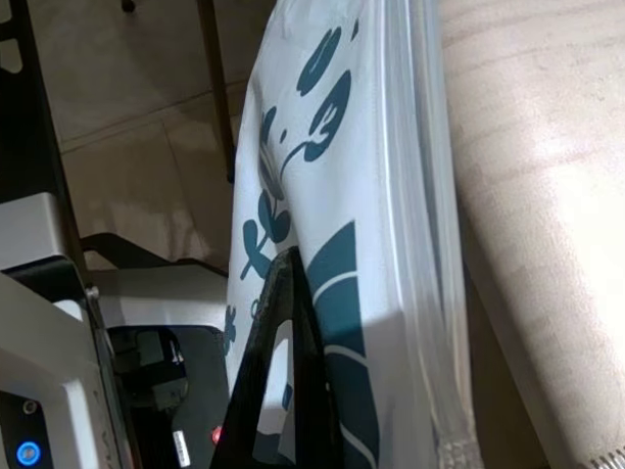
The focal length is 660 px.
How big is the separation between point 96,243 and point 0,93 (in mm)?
379

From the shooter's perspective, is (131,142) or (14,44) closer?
(14,44)

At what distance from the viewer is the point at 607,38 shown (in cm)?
30.7

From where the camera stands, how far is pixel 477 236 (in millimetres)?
315

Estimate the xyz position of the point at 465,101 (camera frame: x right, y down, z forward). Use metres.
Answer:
(0.068, -0.060, 0.312)

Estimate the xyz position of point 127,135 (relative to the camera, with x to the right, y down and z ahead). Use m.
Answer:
(-0.338, -0.180, 1.194)

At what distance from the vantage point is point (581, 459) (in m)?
0.274

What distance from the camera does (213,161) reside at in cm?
116.1

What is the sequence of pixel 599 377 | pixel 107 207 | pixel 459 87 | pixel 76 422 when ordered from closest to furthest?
pixel 599 377 → pixel 459 87 → pixel 76 422 → pixel 107 207

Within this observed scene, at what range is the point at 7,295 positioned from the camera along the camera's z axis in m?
0.319

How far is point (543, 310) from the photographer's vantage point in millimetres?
285

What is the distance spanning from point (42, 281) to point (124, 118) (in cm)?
79.0

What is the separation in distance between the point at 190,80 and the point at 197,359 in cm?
61.6

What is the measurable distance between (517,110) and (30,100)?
392mm

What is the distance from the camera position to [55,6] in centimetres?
130.4

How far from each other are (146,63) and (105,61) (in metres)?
0.082

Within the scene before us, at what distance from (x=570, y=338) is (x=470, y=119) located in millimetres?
106

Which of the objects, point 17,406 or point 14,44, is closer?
point 17,406

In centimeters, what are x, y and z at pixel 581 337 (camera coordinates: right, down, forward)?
(10.8, 4.2, 27.4)

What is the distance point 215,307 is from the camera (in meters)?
0.805

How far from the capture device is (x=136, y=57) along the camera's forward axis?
1.247 metres

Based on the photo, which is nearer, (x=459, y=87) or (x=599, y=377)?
(x=599, y=377)

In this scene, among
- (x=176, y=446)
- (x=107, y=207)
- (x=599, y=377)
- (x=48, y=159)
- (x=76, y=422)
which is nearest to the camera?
(x=599, y=377)
